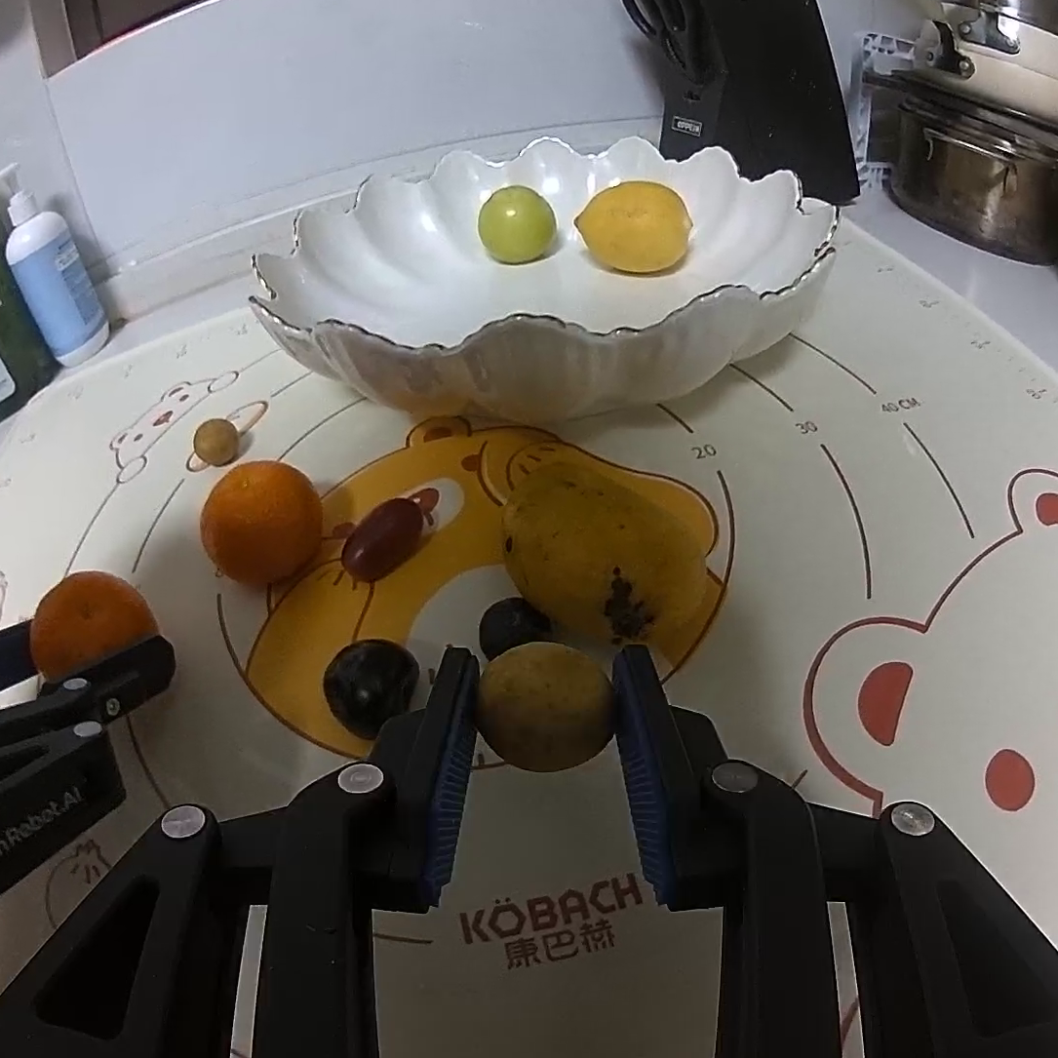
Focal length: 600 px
If the image were rotated a full 360 degrees, which side would the small brown fruit at pixel (212, 441) be on, left or right?
(1) left
(2) right
1
At a constant speed, which of the mango or the small brown fruit at pixel (212, 441) would the camera reach sooner if heading straight for it?
(1) the small brown fruit
(2) the mango
2
If the small yellow-brown round fruit at pixel (544, 709) were shoved straight away from the red grape at pixel (383, 533), which way would it slide in the camera's view, right or left?
(1) right
(2) left
1
Suppose someone mistakenly exchanged the positions of the mango and the red grape at pixel (383, 533). Would the mango end up on the left or right of the red grape at pixel (383, 533) from this camera's view?
(1) left
(2) right
1
Is the knife block at pixel (761, 67) lost if only the left half of the frame is kept?
(1) yes
(2) no
1
Trimming one side off the image so that the knife block at pixel (761, 67) stays in, which side goes, the left or right?
(1) left
(2) right
1
